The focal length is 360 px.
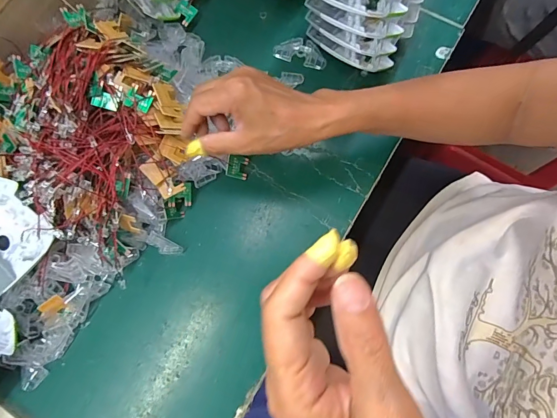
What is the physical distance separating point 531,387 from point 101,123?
40.6 cm

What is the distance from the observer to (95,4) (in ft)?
1.491

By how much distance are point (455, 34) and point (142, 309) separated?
490mm

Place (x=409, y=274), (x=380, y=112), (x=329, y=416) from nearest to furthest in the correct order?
(x=329, y=416) < (x=380, y=112) < (x=409, y=274)

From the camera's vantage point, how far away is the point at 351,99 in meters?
0.320

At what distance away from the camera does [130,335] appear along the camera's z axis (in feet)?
1.176

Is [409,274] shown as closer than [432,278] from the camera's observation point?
No

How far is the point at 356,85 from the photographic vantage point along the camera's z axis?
435 millimetres

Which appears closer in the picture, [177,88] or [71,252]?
[71,252]

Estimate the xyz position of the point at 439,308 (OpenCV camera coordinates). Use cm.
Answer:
(17.2, 10.7, 38.8)

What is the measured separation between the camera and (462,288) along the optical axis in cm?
37.7

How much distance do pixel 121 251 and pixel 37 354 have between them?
0.432 ft

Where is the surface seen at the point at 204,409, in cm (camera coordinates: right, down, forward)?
(-7.3, 19.7, 34.3)

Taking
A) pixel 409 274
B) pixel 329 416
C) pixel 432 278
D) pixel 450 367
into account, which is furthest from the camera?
pixel 409 274

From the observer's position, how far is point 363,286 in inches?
6.17

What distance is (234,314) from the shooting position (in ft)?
1.203

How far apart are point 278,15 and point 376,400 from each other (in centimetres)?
45.3

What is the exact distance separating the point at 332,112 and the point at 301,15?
209mm

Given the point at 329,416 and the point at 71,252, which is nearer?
the point at 329,416

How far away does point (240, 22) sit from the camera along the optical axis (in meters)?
0.458

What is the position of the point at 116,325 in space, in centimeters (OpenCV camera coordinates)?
(-16.9, 12.1, 36.0)

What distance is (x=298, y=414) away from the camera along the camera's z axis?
0.151 metres

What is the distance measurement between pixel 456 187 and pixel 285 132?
1.051 feet
